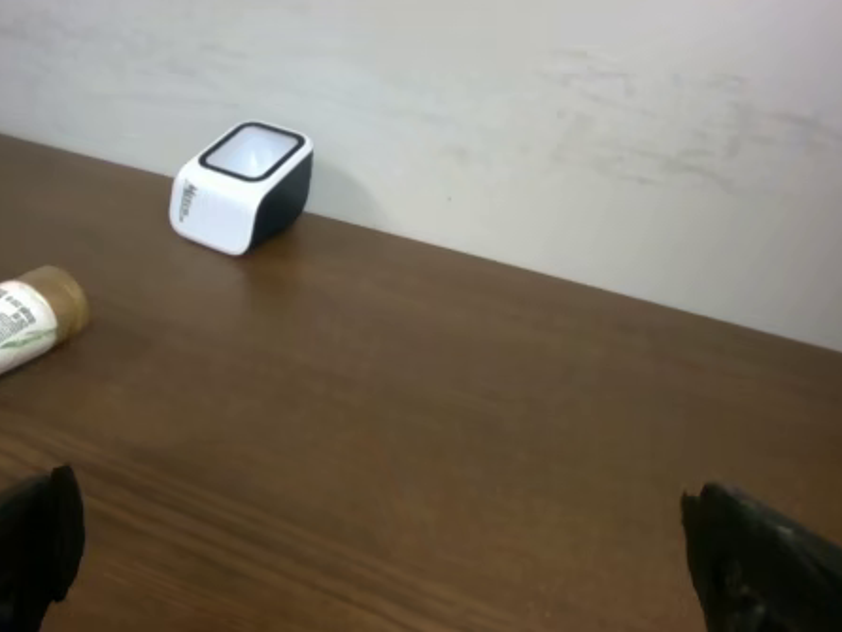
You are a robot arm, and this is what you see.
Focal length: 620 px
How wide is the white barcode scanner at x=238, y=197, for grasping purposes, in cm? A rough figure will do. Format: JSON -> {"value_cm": 12}
